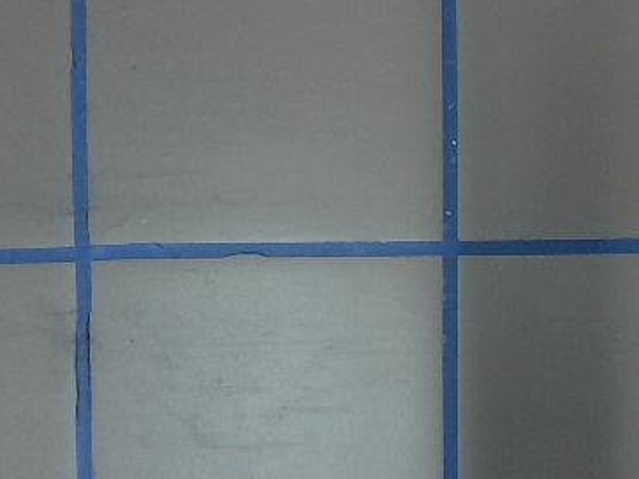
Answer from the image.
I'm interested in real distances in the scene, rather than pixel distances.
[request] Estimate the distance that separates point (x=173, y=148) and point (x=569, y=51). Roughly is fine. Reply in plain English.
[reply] It's about 0.27 metres.
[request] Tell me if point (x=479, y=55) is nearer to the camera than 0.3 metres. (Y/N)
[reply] N
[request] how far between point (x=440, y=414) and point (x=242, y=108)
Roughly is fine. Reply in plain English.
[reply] Somewhere around 0.24 metres.
